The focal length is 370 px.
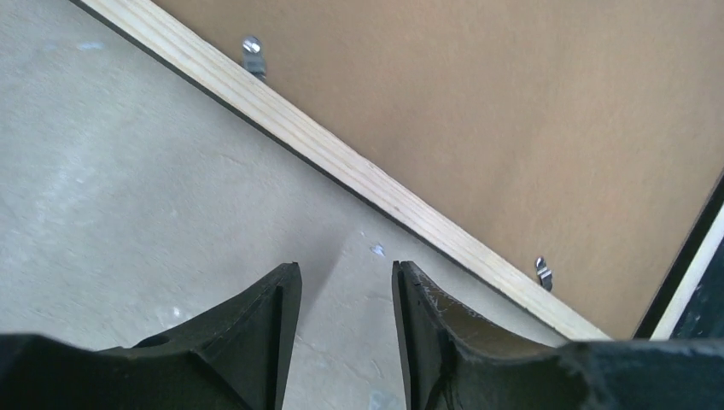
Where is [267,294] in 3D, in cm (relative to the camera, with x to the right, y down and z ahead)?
(-2.9, 2.4, 10.5)

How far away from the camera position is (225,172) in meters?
0.162

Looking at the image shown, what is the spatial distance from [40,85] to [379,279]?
16.4cm

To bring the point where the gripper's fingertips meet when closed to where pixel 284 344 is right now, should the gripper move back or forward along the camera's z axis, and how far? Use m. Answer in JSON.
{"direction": "back", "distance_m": 0.028}

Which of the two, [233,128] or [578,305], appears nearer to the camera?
[233,128]

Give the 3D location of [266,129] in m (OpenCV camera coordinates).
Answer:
(-0.042, -0.033, 0.153)

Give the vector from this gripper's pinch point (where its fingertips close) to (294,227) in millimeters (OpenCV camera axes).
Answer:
(-27, -16, 26)

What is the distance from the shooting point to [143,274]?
0.512ft

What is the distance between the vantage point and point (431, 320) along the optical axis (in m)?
0.087

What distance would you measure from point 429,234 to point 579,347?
146mm

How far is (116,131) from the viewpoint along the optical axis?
148 millimetres

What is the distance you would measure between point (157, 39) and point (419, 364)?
142 mm

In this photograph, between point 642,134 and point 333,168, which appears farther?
point 642,134

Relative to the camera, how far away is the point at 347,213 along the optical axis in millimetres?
182

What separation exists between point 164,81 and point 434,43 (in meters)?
0.125

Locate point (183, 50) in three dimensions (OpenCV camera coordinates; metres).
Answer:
(-0.069, -0.059, 0.136)

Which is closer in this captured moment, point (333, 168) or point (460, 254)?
point (333, 168)

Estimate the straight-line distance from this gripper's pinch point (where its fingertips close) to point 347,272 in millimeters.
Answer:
37

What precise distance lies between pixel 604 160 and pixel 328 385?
20.7 centimetres

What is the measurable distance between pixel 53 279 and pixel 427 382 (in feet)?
0.501

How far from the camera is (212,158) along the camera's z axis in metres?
0.160

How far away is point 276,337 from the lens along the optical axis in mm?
109

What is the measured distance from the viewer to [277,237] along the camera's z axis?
172 mm

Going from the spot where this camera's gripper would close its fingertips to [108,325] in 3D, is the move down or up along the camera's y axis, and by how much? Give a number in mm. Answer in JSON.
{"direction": "down", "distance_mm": 24}

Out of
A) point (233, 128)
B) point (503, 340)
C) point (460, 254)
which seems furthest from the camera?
point (460, 254)

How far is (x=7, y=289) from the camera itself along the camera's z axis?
5.58 inches

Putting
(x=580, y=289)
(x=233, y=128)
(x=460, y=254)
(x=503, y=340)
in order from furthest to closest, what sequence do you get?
(x=580, y=289), (x=460, y=254), (x=233, y=128), (x=503, y=340)
